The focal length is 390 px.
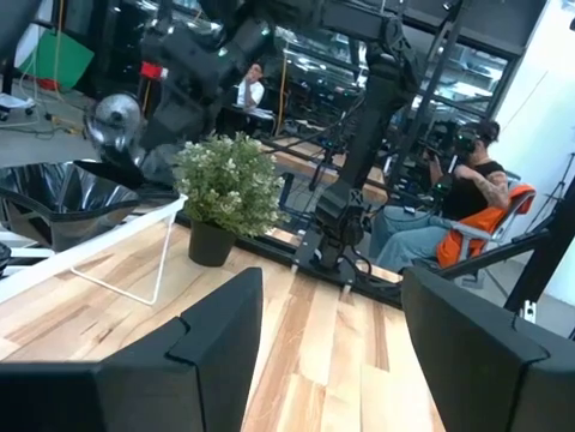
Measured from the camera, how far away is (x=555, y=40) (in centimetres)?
331.0

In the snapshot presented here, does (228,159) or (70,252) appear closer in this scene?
(70,252)

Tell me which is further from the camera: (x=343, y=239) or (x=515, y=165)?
(x=515, y=165)

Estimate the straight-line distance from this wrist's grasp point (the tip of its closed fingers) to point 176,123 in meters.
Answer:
0.372

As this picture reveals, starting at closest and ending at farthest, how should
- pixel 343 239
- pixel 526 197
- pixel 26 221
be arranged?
1. pixel 26 221
2. pixel 343 239
3. pixel 526 197

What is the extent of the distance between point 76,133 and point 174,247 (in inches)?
158.79

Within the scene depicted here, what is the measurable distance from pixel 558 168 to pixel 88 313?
402.8 centimetres

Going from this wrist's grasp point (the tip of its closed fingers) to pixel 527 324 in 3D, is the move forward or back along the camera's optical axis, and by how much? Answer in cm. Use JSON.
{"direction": "back", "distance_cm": 3.9}

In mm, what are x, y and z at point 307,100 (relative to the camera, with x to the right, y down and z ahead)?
(203, -1174, 3958)

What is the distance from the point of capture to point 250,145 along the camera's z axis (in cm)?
61.1

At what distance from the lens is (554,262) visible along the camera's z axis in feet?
2.120

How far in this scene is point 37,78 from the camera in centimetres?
472.9

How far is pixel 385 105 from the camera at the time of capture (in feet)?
2.149

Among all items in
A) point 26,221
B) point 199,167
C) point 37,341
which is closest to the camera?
point 26,221

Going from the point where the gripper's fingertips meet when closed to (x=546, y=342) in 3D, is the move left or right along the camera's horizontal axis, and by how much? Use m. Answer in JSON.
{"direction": "right", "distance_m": 0.030}

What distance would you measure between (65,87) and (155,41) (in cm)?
527.5

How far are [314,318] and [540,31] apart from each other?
3.934m

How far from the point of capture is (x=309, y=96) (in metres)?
3.942

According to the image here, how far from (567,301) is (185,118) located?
152.34 inches

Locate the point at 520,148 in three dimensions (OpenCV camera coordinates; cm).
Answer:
(213.9, -62.2, 348.6)

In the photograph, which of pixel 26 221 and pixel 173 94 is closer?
pixel 26 221

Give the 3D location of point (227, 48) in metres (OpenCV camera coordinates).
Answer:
(-0.069, -0.190, 0.446)

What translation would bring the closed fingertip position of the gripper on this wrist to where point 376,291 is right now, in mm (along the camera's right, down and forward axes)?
(157, 123, 627)

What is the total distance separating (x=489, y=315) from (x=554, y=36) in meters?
4.274

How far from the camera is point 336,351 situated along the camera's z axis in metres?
0.546

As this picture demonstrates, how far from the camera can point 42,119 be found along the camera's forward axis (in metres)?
4.008

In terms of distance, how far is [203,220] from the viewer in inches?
24.33
